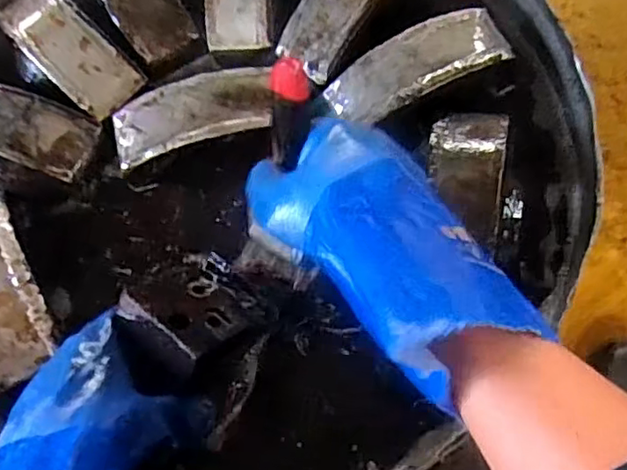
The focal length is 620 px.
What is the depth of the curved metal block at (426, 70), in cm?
52.1
